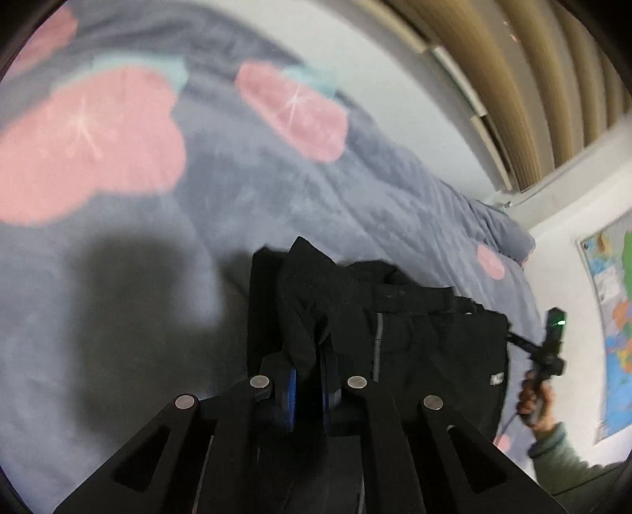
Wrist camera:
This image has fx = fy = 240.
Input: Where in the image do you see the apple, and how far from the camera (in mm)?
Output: There isn't an apple in this view.
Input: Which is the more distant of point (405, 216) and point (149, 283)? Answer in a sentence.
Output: Point (405, 216) is the more distant one.
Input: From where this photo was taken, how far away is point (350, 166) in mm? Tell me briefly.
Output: Depth: 352 mm.
